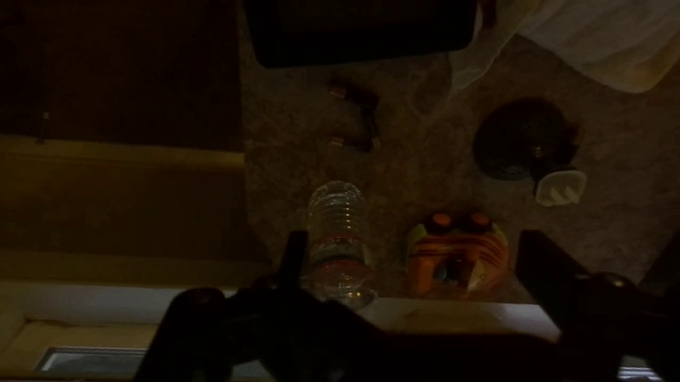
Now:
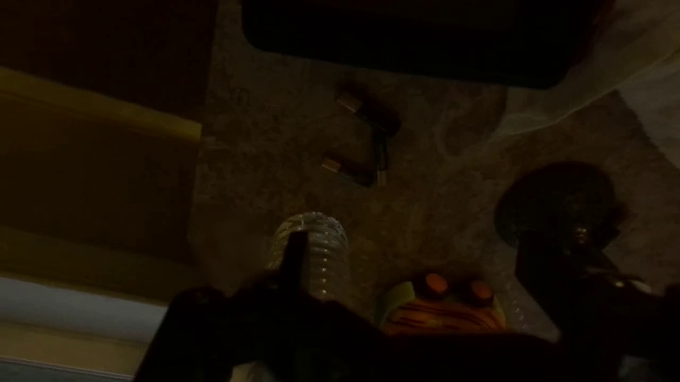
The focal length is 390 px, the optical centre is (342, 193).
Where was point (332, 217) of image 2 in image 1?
[349, 183]
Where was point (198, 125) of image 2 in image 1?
[238, 153]
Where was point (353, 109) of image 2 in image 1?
[342, 96]
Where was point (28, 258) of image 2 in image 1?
[133, 272]
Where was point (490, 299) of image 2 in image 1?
[489, 225]
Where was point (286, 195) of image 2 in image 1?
[311, 172]
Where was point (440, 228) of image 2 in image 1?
[433, 175]
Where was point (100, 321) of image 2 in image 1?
hidden
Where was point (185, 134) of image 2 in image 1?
[229, 163]
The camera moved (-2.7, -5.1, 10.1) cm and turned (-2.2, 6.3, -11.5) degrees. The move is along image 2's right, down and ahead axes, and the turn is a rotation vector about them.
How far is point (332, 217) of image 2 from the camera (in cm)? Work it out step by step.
In image 1: (349, 183)
Lens distortion: small
Corrected for the turn = (349, 183) rotated by (2.2, -6.3, 11.5) degrees = (310, 165)
Disparity in y = 165 - 217 = -52 px
Pixels from centre = 165 - 193 = -28 px
Depth = (focal length * move down - pixels from centre * move ahead) / disparity = (390 * (-5.1) - (-28) * 10.1) / (-52) = (-1989 - (-282.8)) / (-52) = -1706.2 / (-52) = 32.8 cm
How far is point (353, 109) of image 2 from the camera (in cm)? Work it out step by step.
In image 1: (342, 96)
Lens distortion: small
Corrected for the turn = (342, 96) rotated by (2.2, -6.3, 11.5) degrees = (320, 77)
Disparity in x = 320 - 353 = -33 px
Pixels from centre = 320 - 342 = -22 px
Depth = (focal length * move right - pixels from centre * move ahead) / disparity = (390 * (-2.7) - (-22) * 10.1) / (-33) = (-1053 - (-222.2)) / (-33) = -830.8 / (-33) = 25.2 cm
